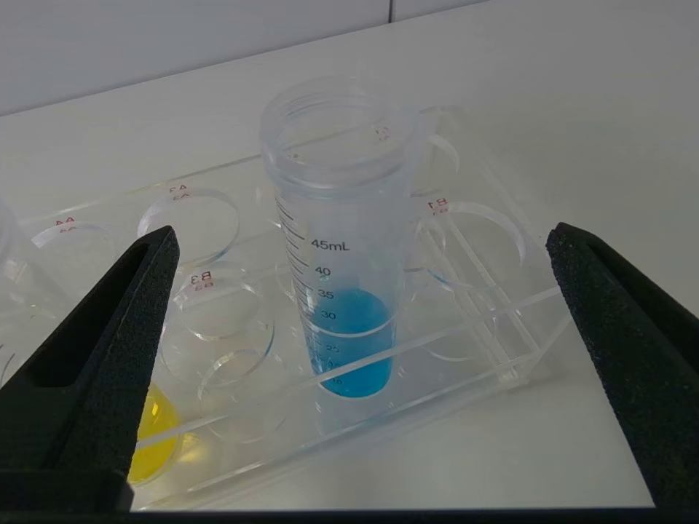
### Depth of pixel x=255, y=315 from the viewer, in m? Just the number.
0.202

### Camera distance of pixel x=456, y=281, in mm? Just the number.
213

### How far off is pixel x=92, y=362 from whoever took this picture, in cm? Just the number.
7.6

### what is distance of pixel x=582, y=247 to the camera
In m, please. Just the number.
0.110

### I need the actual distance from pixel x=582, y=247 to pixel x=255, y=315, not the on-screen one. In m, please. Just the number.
0.134

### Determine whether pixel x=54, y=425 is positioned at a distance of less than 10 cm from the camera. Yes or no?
Yes

